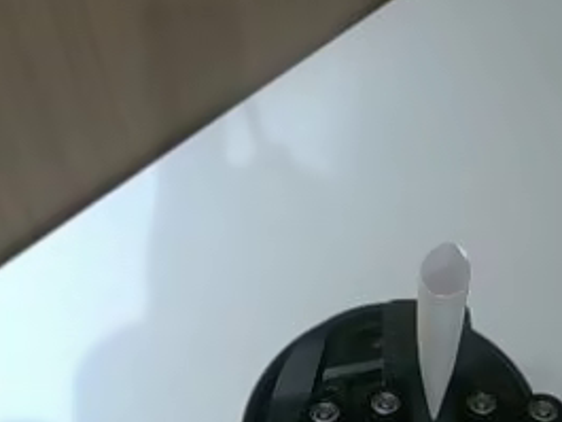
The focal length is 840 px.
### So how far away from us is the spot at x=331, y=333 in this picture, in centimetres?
approx. 27.4 centimetres

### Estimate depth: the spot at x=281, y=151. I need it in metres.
approx. 0.502 metres

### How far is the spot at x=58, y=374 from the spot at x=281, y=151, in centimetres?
approx. 17.7 centimetres

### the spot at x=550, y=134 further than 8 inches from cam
yes

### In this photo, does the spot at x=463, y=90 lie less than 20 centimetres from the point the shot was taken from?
no

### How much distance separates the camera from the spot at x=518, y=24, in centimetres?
approx. 58.1 centimetres

